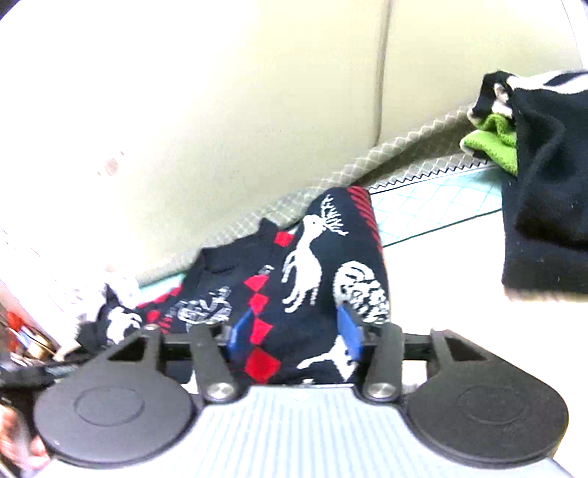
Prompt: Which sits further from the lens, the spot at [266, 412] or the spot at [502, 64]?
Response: spot at [502, 64]

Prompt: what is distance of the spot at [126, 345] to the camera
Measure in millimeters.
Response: 73

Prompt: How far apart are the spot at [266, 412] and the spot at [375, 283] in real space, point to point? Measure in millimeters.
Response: 129

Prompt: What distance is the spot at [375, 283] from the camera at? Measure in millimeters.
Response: 165

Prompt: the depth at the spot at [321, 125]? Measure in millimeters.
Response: 310

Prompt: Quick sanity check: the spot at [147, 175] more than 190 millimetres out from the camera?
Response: Yep.

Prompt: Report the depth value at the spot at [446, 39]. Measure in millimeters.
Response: 217

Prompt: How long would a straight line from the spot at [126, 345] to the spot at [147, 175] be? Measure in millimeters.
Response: 383

